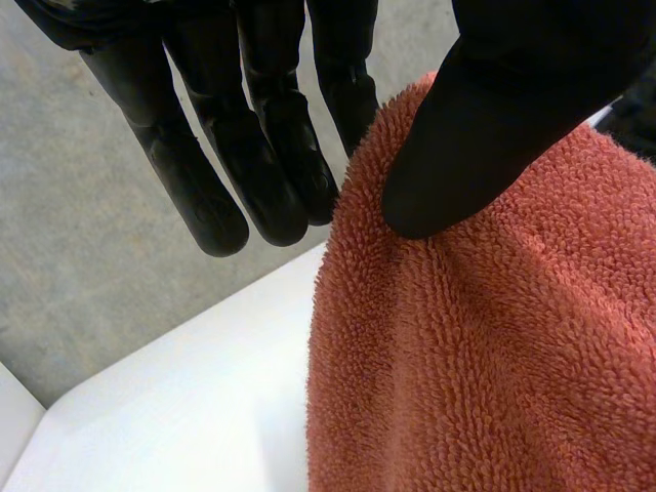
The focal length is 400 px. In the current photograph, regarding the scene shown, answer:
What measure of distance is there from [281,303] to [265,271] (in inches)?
5.31

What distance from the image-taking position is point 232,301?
26.68 inches

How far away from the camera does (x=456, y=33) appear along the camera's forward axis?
2.438 ft

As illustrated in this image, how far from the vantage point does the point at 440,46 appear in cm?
73.8

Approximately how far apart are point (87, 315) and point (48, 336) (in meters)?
0.065

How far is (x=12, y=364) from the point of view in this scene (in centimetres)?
62.1

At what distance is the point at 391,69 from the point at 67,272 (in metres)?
0.636

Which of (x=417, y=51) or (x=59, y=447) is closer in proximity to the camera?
(x=59, y=447)

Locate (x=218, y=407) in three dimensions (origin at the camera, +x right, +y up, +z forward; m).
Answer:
(-0.120, -0.173, 0.438)

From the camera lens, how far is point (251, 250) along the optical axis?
70.4 centimetres

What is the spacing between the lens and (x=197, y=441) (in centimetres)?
40.4

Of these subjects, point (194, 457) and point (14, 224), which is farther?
point (14, 224)

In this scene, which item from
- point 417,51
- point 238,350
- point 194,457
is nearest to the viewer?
point 194,457

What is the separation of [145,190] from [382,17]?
1.620ft

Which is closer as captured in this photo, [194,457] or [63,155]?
[194,457]

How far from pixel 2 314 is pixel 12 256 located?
0.299 ft

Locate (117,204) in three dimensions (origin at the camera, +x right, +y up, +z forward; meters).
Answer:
(-0.328, 0.070, 0.621)

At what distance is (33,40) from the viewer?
54.3 centimetres

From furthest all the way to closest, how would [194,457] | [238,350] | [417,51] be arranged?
[417,51], [238,350], [194,457]

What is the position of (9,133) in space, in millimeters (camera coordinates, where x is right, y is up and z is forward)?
(-446, 162, 557)

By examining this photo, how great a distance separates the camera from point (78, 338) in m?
0.644

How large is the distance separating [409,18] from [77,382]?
83.9 cm

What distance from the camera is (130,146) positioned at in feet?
1.998
